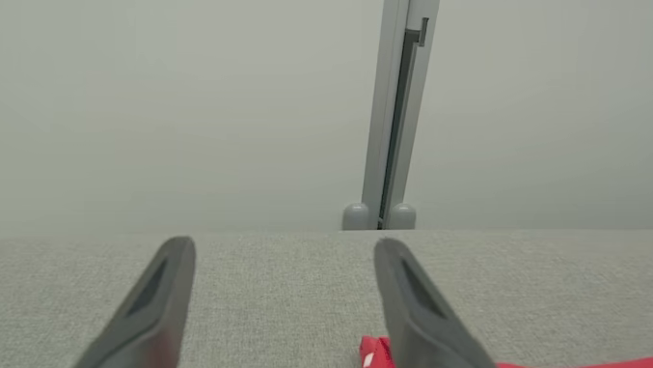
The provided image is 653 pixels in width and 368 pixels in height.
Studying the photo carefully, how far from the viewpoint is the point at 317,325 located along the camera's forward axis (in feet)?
0.95

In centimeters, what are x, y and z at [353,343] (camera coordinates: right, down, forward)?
(1.6, 9.4, 27.3)

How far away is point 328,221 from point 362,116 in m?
0.17

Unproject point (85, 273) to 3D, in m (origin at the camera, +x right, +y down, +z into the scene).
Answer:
(-0.180, 0.067, 0.338)

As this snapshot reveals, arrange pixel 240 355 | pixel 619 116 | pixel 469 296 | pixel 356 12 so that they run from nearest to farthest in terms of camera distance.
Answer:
pixel 240 355 → pixel 469 296 → pixel 356 12 → pixel 619 116

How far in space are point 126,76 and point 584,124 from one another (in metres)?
0.63

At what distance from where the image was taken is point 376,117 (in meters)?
0.66

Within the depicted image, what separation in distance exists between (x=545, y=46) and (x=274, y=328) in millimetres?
542

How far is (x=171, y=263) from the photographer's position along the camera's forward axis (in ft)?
0.29

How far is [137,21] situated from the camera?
0.59 meters

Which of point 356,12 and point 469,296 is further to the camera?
point 356,12

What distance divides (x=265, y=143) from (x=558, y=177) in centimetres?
43.8

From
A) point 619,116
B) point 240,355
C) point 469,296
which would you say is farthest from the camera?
point 619,116

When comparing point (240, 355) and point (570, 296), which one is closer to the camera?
point (240, 355)

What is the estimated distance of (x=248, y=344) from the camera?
0.886ft

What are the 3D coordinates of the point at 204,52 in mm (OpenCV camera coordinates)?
(-157, -168, 608)

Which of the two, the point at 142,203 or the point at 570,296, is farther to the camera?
the point at 142,203

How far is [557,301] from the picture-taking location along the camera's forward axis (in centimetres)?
32.0

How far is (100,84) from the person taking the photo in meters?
0.62

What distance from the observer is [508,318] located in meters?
0.30

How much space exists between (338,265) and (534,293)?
0.456ft

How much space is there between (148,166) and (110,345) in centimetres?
64.3

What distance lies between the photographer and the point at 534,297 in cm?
32.3
